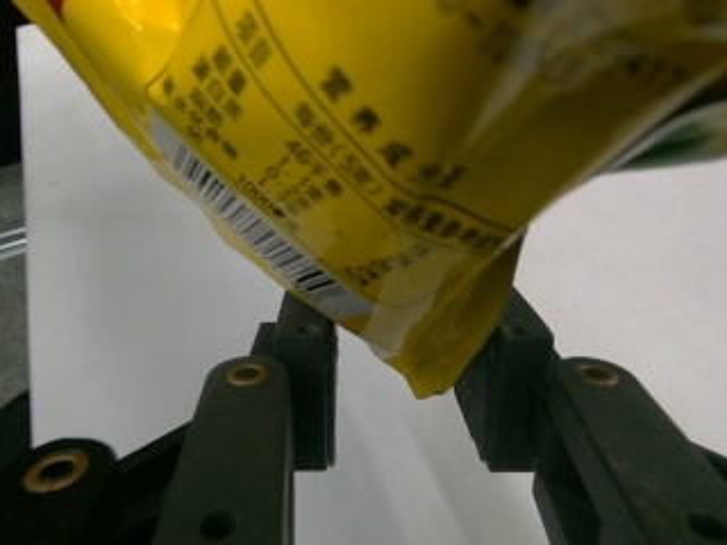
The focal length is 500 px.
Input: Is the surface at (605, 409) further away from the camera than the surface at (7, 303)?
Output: nope
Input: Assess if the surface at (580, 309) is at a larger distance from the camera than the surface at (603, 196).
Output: nope
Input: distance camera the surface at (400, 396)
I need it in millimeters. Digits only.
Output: 154
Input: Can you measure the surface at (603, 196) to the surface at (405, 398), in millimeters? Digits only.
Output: 128
